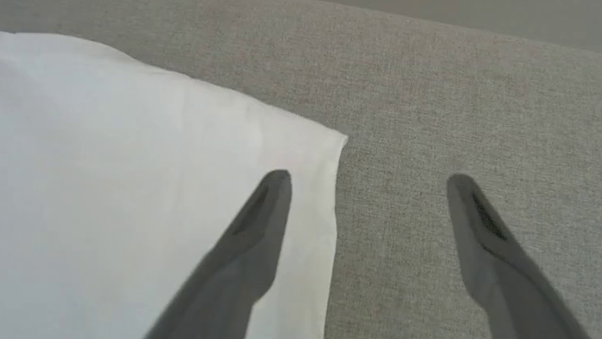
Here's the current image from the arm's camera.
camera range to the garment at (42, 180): 0.201 metres.
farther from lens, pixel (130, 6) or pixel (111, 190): Pixel (130, 6).
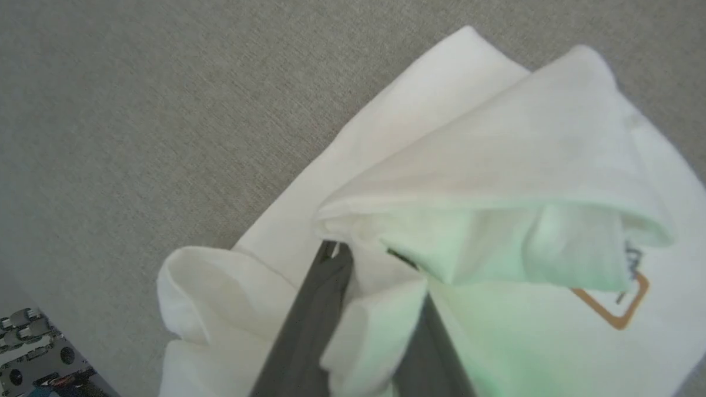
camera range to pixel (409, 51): 0.130 metres.
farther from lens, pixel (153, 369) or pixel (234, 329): Pixel (153, 369).
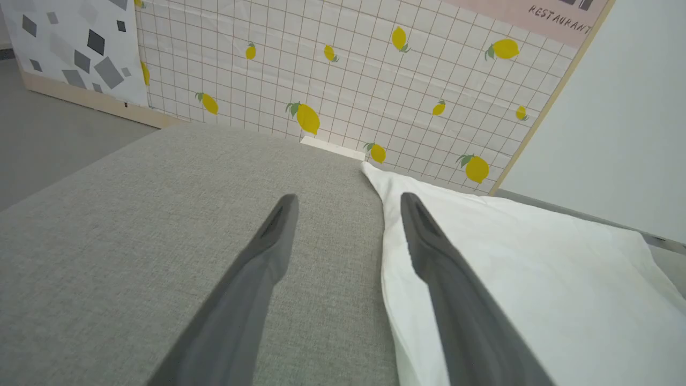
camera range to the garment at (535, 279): 0.249 metres.
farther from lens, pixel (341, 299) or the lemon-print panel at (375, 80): The lemon-print panel at (375, 80).
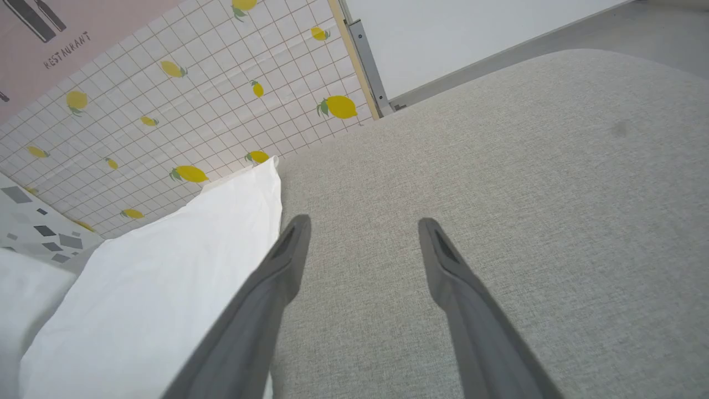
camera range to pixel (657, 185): 0.183 metres.
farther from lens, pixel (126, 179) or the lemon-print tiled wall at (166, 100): Pixel (126, 179).
